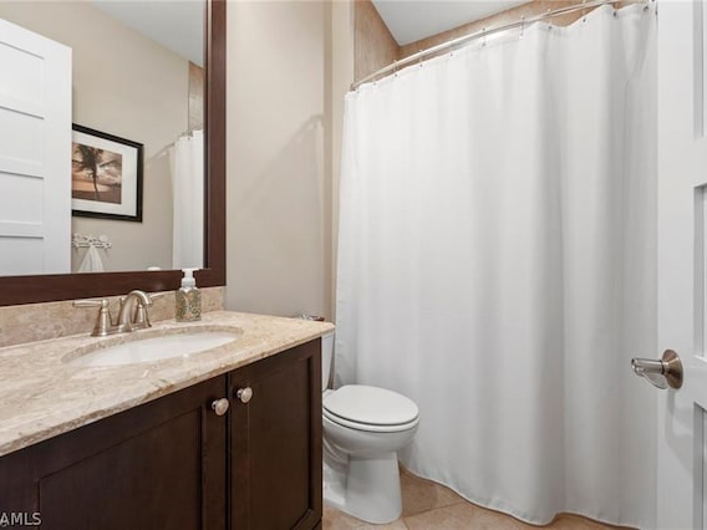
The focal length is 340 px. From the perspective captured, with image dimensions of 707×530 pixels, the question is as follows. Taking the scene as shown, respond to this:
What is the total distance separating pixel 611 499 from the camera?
1314 millimetres

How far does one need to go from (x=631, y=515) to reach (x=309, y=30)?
2.63 meters

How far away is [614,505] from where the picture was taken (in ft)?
4.31

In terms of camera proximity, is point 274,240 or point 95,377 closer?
point 95,377

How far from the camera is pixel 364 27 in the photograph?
6.70ft

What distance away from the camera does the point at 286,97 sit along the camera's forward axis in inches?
67.2

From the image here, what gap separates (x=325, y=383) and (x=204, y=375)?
1097 mm

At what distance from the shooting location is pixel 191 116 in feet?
4.16

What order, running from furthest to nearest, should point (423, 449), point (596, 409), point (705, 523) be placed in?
point (423, 449) > point (596, 409) > point (705, 523)

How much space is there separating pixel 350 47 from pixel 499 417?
206 centimetres

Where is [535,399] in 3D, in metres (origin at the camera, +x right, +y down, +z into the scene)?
(0.71, 0.53, 1.33)

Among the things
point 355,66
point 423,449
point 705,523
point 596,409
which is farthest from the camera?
point 355,66

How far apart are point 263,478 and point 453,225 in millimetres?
1185

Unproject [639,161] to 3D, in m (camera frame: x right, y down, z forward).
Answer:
(1.05, -0.38, 1.26)

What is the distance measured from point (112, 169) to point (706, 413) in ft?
4.95

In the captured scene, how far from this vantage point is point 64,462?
504 mm

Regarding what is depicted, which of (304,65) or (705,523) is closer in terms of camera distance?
(705,523)

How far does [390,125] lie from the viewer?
1.70 metres

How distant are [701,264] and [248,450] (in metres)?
0.97

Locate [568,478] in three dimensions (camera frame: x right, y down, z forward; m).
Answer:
(0.87, 0.86, 1.38)

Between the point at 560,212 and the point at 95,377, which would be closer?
the point at 95,377

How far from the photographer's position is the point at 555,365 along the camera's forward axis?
136 cm

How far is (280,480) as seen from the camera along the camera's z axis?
3.02ft
